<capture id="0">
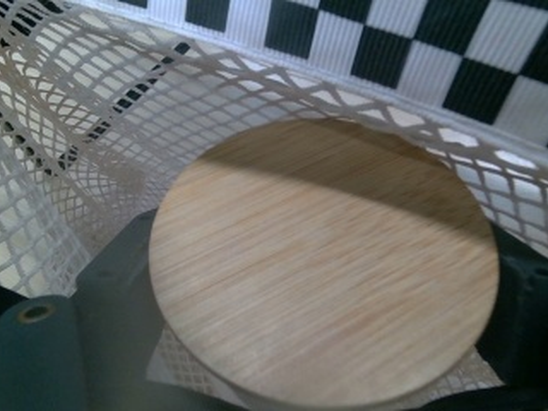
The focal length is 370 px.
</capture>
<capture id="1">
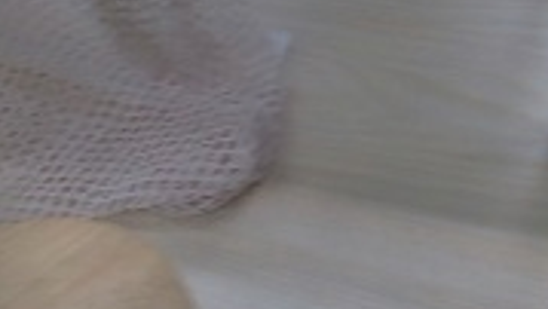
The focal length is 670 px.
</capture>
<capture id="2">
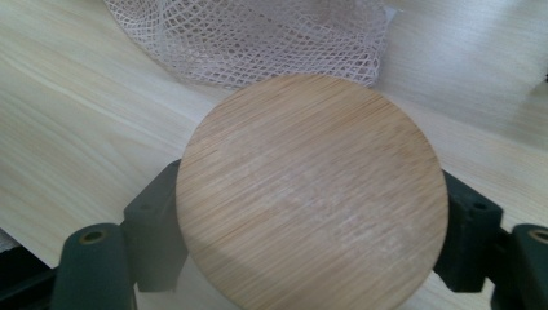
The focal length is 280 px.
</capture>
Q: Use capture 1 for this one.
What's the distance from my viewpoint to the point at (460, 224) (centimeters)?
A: 23.4
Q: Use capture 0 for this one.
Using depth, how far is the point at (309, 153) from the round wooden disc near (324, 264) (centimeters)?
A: 2.2
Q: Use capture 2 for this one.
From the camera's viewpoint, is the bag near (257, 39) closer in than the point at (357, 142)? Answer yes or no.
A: No
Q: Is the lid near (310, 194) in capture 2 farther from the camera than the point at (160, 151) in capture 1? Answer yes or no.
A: No
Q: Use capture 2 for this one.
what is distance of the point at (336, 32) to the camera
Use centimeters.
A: 20.5
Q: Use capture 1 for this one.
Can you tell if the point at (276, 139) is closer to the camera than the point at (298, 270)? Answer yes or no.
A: No
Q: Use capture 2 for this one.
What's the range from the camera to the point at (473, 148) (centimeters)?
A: 17.0
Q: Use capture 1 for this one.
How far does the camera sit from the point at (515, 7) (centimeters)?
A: 30.6
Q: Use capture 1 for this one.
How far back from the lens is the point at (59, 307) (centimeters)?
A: 21.9
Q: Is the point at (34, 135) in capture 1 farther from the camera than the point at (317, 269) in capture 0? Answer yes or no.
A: Yes
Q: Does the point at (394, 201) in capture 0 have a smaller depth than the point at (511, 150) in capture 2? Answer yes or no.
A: Yes
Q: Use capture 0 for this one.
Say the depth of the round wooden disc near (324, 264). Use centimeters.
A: 6.2
